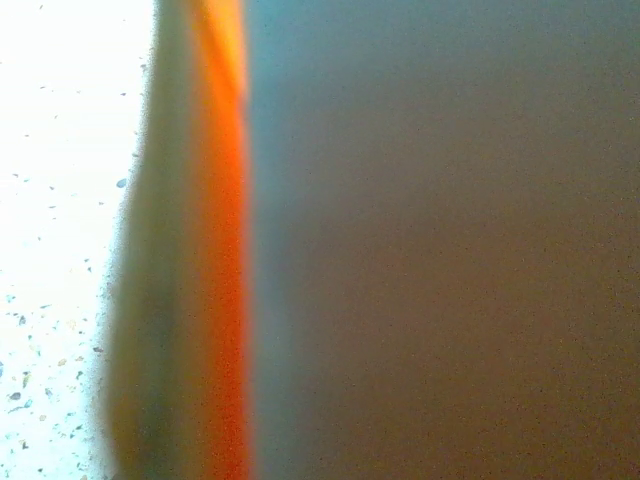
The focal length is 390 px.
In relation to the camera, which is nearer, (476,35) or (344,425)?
(344,425)

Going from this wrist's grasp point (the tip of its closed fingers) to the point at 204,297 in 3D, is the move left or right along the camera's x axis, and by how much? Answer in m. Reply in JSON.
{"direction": "left", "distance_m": 0.032}

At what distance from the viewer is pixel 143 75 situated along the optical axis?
13.4 centimetres

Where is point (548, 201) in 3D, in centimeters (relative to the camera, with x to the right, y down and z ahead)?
(6.4, -1.1, 10.9)

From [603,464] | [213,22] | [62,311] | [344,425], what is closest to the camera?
[344,425]

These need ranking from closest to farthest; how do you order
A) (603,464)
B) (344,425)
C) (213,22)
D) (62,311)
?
(344,425)
(603,464)
(62,311)
(213,22)

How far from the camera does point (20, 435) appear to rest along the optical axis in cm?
10.2

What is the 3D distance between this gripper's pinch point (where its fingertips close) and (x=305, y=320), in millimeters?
17

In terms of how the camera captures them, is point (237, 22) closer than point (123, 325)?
No

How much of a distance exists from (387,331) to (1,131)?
0.143 metres

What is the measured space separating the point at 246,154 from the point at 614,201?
0.354 ft

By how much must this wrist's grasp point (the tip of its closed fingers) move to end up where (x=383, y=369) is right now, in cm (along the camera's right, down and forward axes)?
(1.5, -0.2, 0.4)

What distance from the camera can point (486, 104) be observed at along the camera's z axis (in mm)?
120

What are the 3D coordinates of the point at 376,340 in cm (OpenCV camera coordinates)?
(1.5, 2.6, 10.0)

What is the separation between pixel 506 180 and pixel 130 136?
0.118 m

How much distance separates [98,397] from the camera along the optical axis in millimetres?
104

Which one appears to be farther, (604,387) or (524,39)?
(524,39)

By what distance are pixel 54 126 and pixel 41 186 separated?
0.073 feet

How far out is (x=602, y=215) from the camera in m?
0.109

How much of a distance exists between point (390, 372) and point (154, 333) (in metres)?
0.062

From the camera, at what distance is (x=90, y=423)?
0.102 m

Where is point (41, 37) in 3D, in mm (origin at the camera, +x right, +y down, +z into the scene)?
(-103, -75, 142)

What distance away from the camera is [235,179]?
114 mm

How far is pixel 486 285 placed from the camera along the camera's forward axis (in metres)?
0.102

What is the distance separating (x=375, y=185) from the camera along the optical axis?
0.114 meters

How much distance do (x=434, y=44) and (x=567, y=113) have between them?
0.047 meters

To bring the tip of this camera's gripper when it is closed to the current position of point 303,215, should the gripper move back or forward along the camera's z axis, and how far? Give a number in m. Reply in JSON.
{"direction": "forward", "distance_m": 0.019}
